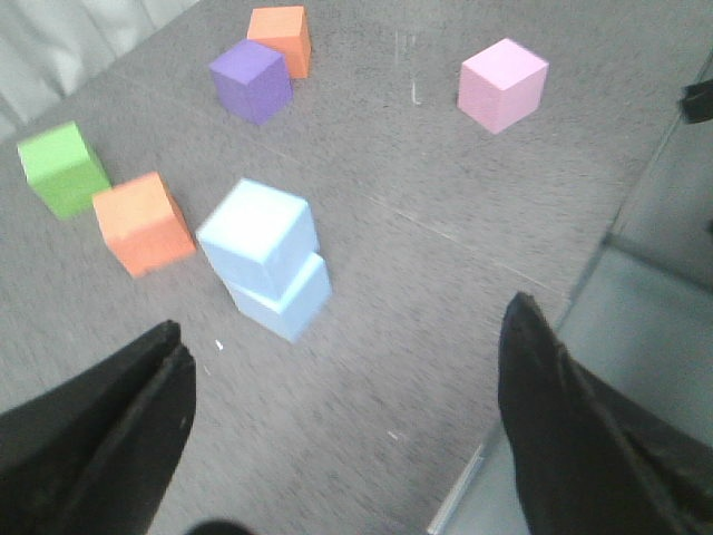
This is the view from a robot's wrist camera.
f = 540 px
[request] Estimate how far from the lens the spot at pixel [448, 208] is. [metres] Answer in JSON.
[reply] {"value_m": 0.536}
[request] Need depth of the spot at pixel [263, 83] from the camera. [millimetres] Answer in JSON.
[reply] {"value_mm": 599}
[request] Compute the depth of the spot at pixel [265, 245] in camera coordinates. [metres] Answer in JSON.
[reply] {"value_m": 0.381}
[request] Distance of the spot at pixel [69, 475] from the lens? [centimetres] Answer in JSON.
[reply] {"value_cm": 7.1}
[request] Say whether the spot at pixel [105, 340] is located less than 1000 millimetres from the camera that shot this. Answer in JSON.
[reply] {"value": true}
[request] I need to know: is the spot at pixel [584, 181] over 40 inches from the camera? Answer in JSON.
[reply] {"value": false}
